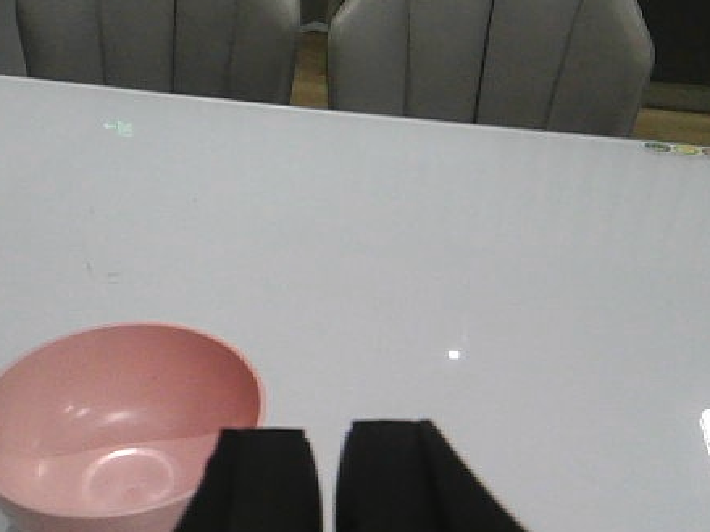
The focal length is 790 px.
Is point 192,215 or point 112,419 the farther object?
point 192,215

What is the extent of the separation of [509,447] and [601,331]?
145mm

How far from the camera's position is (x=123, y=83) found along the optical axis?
1.392 metres

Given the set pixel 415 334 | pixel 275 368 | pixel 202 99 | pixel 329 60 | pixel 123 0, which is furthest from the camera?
pixel 123 0

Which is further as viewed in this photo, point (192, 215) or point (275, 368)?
point (192, 215)

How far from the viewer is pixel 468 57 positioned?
1.289 metres

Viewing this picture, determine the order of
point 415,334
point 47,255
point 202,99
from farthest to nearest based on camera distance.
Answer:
point 202,99
point 47,255
point 415,334

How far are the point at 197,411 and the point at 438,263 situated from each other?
25.8 centimetres

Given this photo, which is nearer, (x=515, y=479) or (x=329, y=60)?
(x=515, y=479)

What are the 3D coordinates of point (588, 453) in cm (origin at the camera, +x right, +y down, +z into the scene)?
(12.8, 10.4, 44.9)

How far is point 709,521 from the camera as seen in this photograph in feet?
1.354

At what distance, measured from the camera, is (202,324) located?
527 mm

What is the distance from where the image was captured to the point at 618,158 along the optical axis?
81.9 cm

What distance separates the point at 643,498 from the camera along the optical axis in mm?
422

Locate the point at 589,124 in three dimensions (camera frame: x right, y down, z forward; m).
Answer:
(0.349, -0.210, 1.211)

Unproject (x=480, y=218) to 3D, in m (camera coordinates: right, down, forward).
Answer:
(0.107, -0.041, 0.689)

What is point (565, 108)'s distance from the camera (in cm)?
123.8

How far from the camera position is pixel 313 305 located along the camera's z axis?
0.555 meters

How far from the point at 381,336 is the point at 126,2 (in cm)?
104.1

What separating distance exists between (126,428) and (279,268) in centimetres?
20.8

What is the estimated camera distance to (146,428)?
1.380 ft

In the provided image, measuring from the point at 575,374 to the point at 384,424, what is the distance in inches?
16.77
